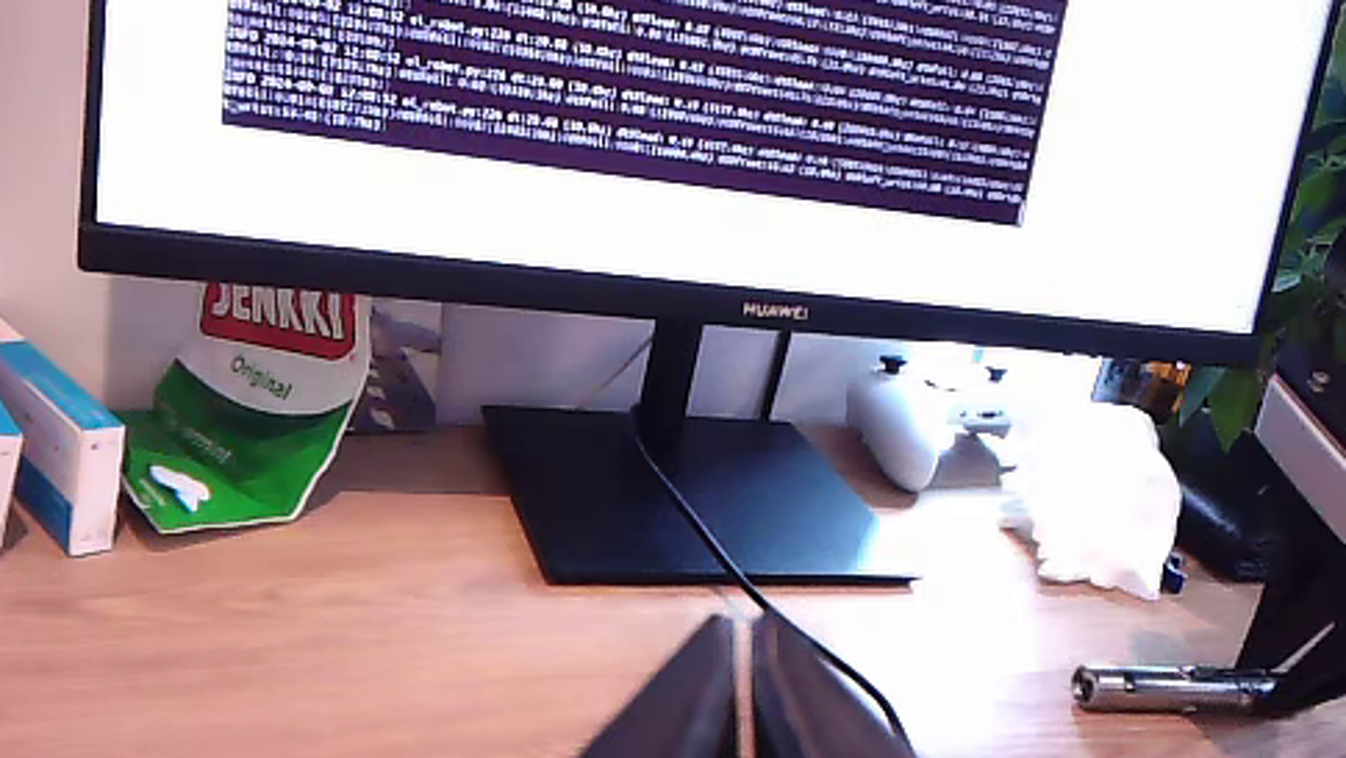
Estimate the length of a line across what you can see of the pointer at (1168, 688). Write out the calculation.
Actual span: about 8.6 cm
Edge pixels: (1072, 688), (1272, 688)
Span in pixels = 1272 - 1072 = 200 px
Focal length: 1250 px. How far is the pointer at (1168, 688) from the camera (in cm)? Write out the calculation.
Distance = focal length * actual span / span in pixels = 1250 * 8.6 / 200 = 53.8 cm
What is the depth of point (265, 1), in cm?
45.7
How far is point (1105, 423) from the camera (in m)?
0.69
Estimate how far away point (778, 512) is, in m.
0.63
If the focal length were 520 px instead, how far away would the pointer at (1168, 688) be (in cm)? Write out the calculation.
Distance = focal length * actual span / span in pixels = 520 * 8.6 / 200 = 22.4 cm
